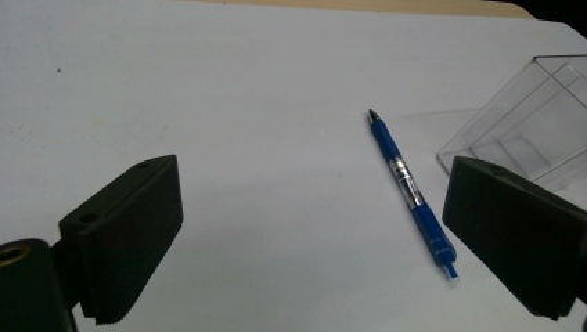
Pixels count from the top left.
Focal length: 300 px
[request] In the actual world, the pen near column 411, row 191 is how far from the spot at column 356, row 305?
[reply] About 93 mm.
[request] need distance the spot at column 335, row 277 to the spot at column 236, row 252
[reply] About 63 mm.
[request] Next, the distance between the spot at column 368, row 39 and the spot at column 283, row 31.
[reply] About 101 mm.
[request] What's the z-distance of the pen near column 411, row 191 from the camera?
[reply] About 223 mm.
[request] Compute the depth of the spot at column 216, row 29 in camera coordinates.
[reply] About 295 mm.
